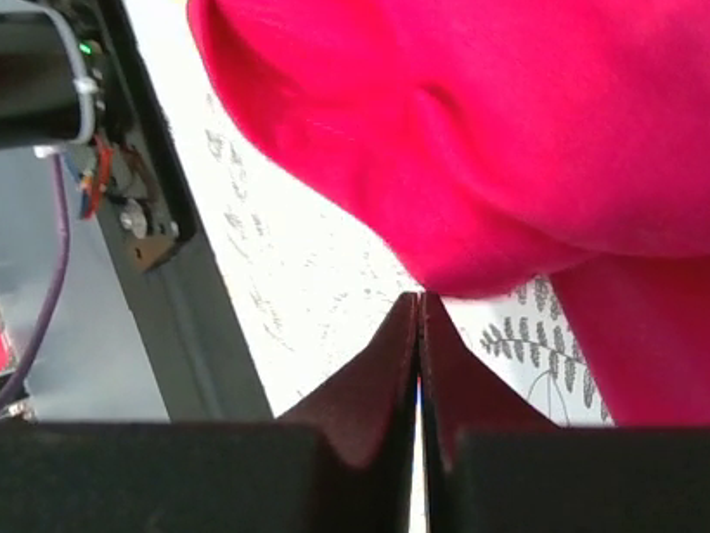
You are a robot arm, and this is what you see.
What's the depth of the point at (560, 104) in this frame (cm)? 11.8 cm
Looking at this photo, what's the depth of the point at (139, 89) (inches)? 12.4 in
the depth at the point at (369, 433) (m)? 0.076 m
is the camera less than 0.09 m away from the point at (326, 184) no
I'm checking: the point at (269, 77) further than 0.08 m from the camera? yes
